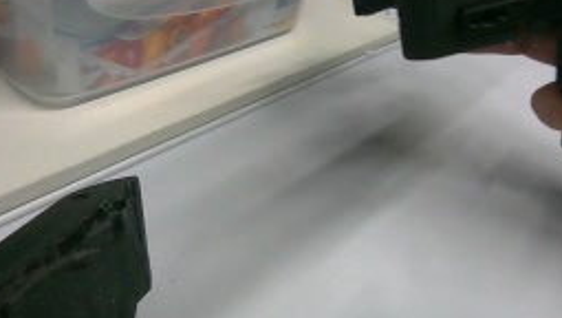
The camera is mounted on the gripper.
depth order point <276, 138> vs point <532, 73> - farther = Point <532, 73>
straight-line distance point <276, 138> to point <397, 228> = 8.4 centimeters
measured depth of point <415, 56> = 16.2 centimeters
distance between point <377, 204> and point <415, 56> = 10.4 centimeters
straight-line distance point <377, 221> to point <532, 73> = 28.4 centimeters
lens-to-point <377, 204> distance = 24.8 centimeters
viewer distance to point <397, 228> = 23.8 centimeters
